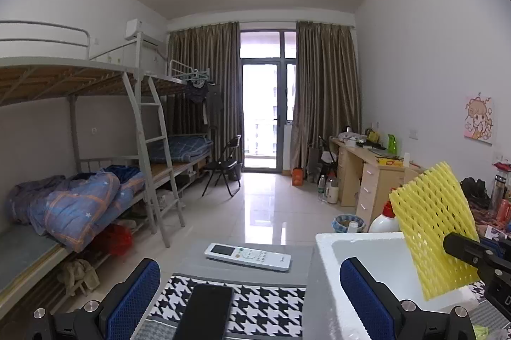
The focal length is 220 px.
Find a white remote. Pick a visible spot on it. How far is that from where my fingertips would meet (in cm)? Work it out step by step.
Where the fingertips would meet: at (248, 253), depth ≈ 13.1 cm
White remote: at (239, 255), depth ≈ 47.1 cm
Ahead = object depth - fingertip depth = 47.1 - 13.1 = 34.0 cm
Right of the fingertips ≈ -2.3 cm
Down from the fingertips ≈ 9.7 cm
Total distance = √(ahead² + right² + down²) = √(34.0² + (-2.3)² + 9.7²) = 35.4 cm
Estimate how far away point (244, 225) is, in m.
2.141
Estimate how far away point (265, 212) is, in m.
2.410
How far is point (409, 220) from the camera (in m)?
0.159
